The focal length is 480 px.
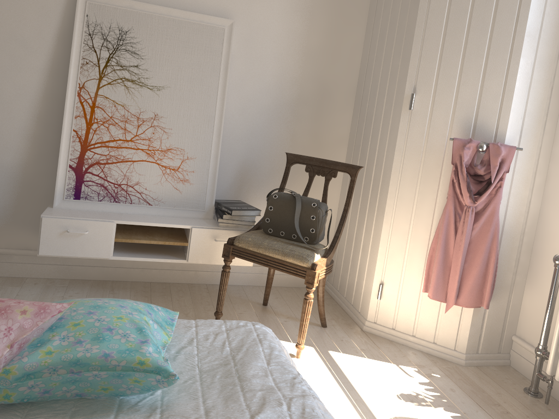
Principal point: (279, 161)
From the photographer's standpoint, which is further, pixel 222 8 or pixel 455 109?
pixel 222 8

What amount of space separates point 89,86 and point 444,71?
1862 mm

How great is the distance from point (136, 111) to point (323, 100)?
45.2 inches

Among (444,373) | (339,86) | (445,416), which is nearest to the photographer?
(445,416)

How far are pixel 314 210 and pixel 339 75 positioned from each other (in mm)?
1066

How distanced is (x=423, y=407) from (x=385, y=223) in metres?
0.91

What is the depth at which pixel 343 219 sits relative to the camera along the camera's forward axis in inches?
99.5

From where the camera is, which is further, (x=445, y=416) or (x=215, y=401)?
(x=445, y=416)

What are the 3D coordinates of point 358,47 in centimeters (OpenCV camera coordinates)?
(51, -73, 307)

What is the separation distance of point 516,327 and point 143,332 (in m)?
2.16

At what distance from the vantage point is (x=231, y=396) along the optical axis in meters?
0.97

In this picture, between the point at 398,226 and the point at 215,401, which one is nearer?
the point at 215,401

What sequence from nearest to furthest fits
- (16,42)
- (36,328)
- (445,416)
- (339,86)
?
(36,328) < (445,416) < (16,42) < (339,86)

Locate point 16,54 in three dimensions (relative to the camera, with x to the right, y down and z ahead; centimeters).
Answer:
(-140, -56, 256)

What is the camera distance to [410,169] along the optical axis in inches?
99.1

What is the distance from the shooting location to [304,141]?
3055 mm

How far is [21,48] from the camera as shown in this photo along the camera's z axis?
8.39ft

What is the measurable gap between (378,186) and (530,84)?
0.91m

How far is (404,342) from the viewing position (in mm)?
2528

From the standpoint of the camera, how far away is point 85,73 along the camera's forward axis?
259 cm

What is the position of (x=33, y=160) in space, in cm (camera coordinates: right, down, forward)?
(-135, 0, 265)

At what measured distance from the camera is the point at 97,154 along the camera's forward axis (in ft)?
8.59

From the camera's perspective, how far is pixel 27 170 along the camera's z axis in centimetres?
264
